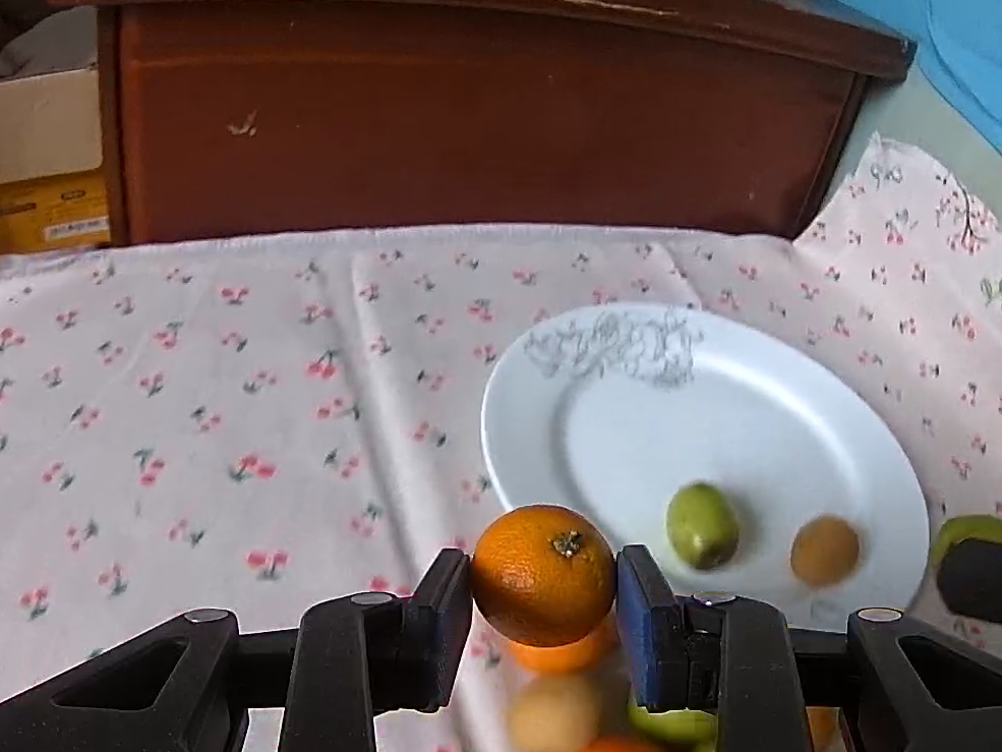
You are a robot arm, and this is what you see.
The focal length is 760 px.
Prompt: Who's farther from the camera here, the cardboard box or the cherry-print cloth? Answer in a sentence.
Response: The cardboard box is farther.

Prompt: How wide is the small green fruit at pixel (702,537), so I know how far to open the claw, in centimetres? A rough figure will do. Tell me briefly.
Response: roughly 3 centimetres

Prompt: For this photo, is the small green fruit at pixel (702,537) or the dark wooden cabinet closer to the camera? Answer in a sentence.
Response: The small green fruit is nearer.

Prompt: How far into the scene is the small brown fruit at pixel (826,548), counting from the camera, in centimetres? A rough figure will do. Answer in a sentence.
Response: It's 27 centimetres away.

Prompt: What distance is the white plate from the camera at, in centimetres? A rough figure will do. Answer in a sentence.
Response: The white plate sits about 37 centimetres away.

